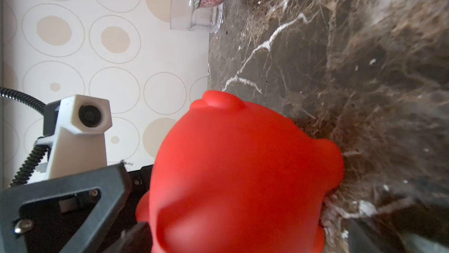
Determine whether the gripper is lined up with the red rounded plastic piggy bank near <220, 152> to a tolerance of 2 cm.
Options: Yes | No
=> No
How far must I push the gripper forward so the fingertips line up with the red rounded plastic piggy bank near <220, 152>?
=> 1.4 cm
